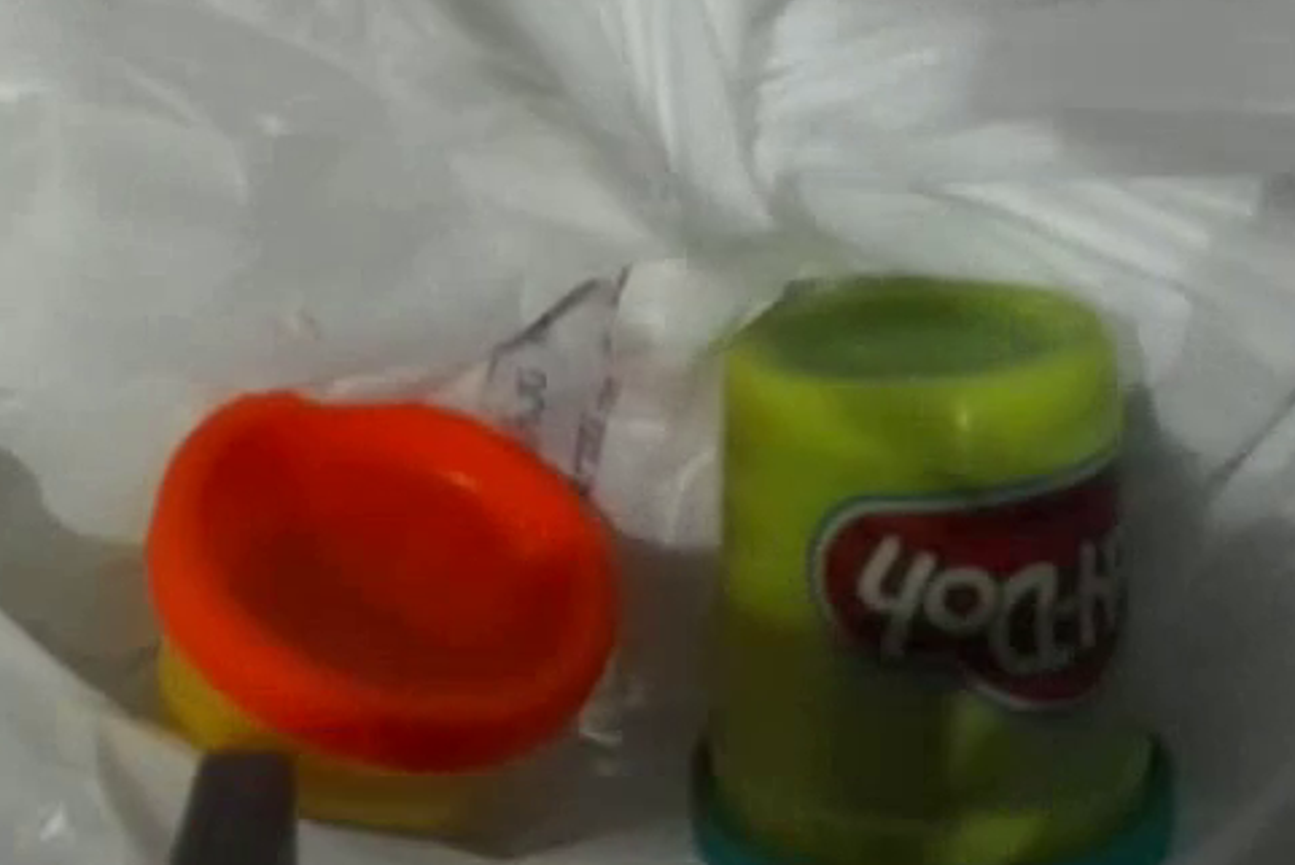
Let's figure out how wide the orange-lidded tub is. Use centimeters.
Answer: roughly 4.9 centimeters
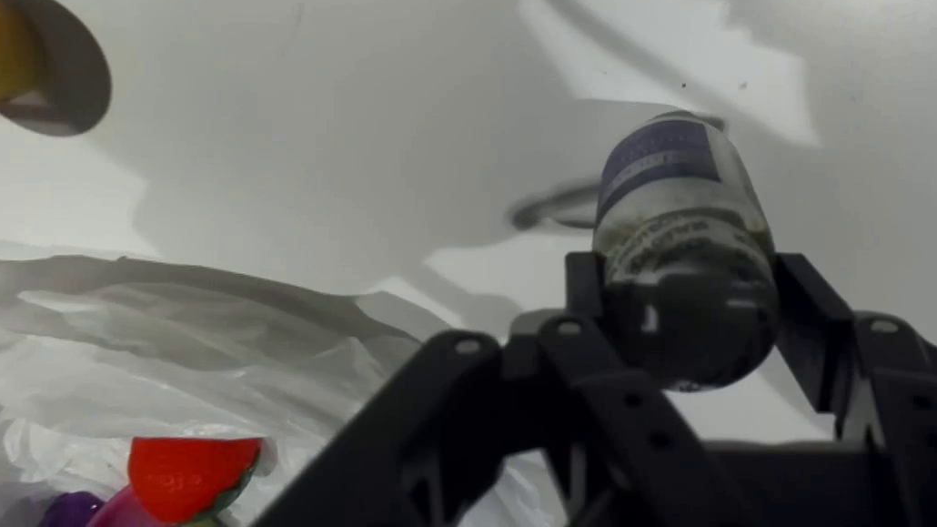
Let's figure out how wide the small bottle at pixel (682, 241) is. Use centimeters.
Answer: roughly 3.9 centimeters
